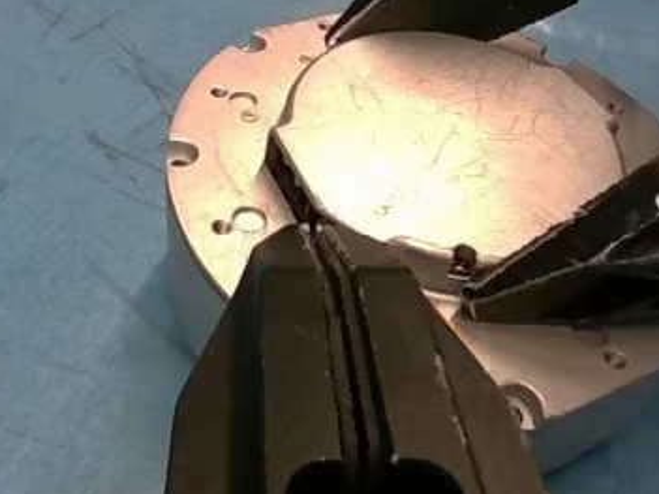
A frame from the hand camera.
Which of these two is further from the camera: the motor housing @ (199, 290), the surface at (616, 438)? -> Between the surface at (616, 438) and the motor housing @ (199, 290), the one that lies farther from the camera is the surface at (616, 438).
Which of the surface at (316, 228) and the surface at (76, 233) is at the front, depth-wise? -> Between the surface at (316, 228) and the surface at (76, 233), the one closer to the camera is the surface at (316, 228).
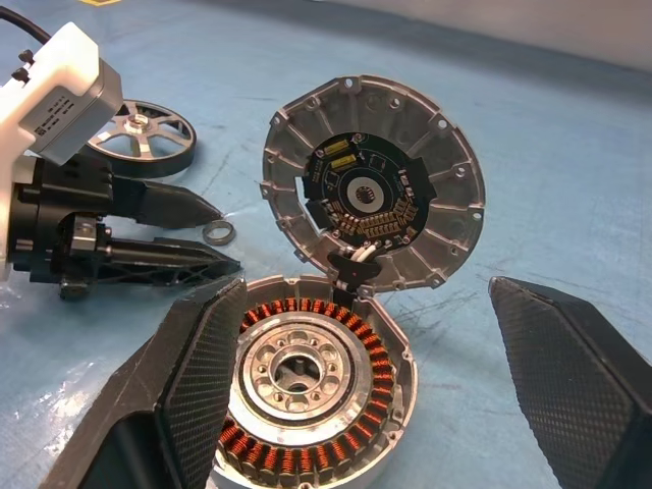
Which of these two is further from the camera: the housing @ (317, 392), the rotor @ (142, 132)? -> Between the rotor @ (142, 132) and the housing @ (317, 392), the one that lies farther from the camera is the rotor.
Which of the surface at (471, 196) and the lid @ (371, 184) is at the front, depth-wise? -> Between the surface at (471, 196) and the lid @ (371, 184), the one closer to the camera is the surface at (471, 196).
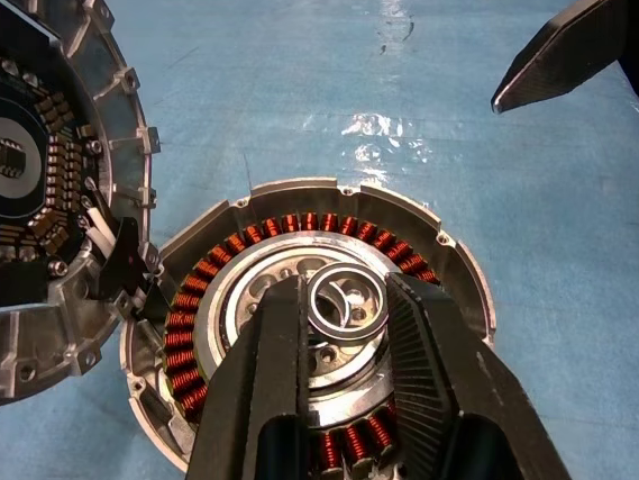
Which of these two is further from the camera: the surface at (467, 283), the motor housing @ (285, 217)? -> Between the motor housing @ (285, 217) and the surface at (467, 283), the one that lies farther from the camera is the motor housing @ (285, 217).
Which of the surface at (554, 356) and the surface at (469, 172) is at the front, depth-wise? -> Between the surface at (554, 356) and the surface at (469, 172), the one closer to the camera is the surface at (554, 356).
